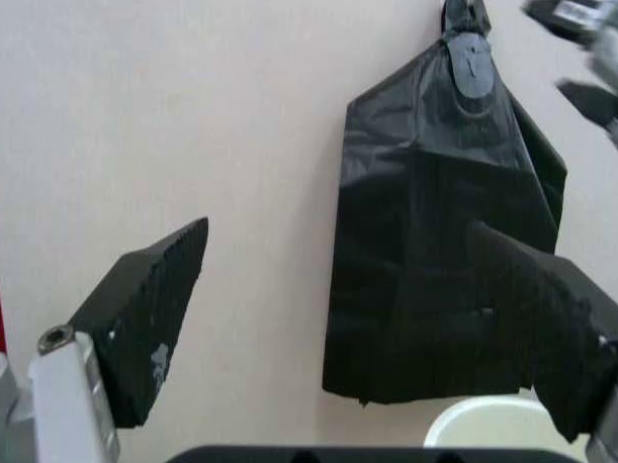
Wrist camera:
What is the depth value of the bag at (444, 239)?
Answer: roughly 40.6 centimetres
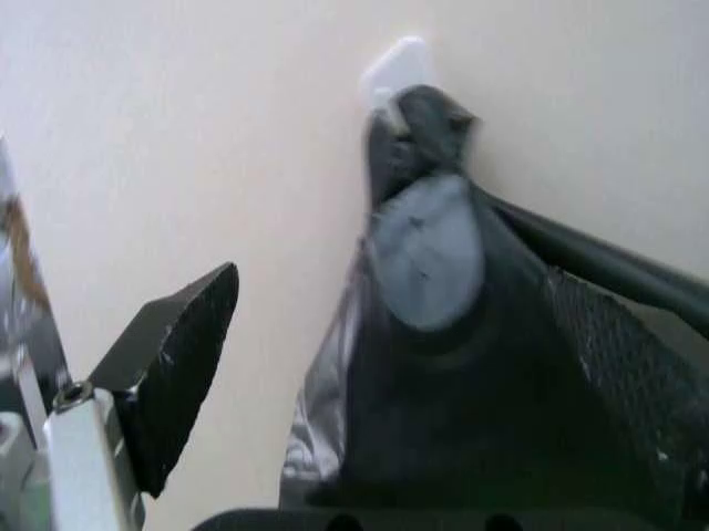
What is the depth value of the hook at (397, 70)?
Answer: roughly 26.4 centimetres
